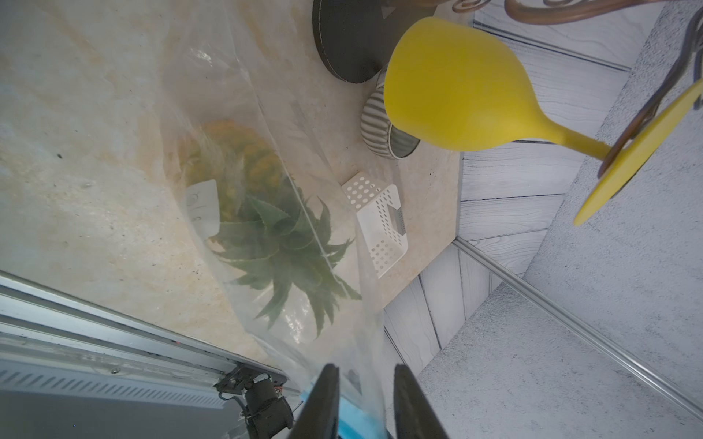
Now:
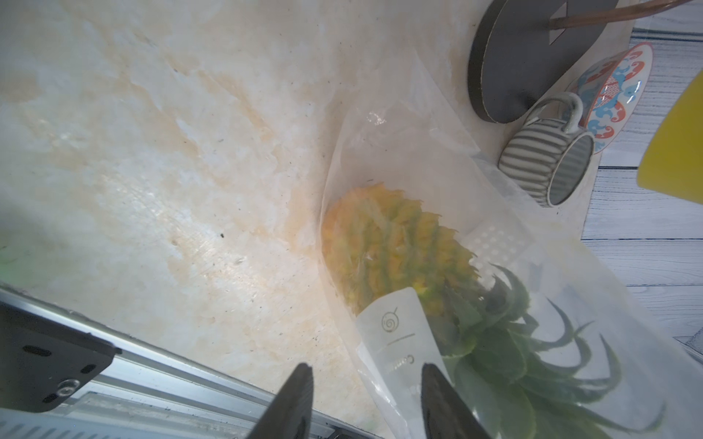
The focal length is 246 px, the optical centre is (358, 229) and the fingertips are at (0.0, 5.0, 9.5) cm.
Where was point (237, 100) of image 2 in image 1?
[50, 16]
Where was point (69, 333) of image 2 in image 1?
out of view
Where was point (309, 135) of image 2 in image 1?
[148, 66]
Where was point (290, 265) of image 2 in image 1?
[151, 195]
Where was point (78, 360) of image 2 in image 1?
out of view
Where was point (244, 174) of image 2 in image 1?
[74, 95]
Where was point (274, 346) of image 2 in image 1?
[148, 277]
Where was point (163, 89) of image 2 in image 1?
out of view
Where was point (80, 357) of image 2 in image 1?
out of view
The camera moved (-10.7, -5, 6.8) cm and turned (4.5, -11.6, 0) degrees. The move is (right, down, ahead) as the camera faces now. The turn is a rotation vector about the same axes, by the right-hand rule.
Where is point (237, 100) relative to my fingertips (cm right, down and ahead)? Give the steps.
Same point in image 1: (50, 16)
Lens distortion: small
With the camera's turn undone = (50, 16) rotated by (-4.5, 11.6, 0) degrees = (165, 82)
Disparity in x = 165 - 237 = -72 px
Pixels from centre = 165 - 358 = -193 px
Depth = (focal length * move right - pixels from centre * move ahead) / disparity = (246 * (-10.7) - (-193) * 6.8) / (-72) = (-2632.2 - (-1312.4)) / (-72) = -1319.8 / (-72) = 18.3 cm
Right of the camera ~ -9.0 cm
Down from the camera ~ -9.1 cm
From the fingertips = (right, down, depth) - fingertips = (-9.0, -9.1, 18.3) - (0.0, 5.0, 9.5) = (-9.0, -14.1, 8.8) cm
Would the fingertips close on that exact spot? no
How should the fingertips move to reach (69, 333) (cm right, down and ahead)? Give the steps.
Same point in image 1: out of view, so can't triangulate
Depth ~ 19.2 cm
Right of the camera ~ -22.7 cm
Down from the camera ~ 7.5 cm
From the fingertips = (right, down, depth) - fingertips = (-22.7, 7.5, 19.2) - (0.0, 5.0, 9.5) = (-22.7, 2.5, 9.7) cm
Would the fingertips close on that exact spot? no
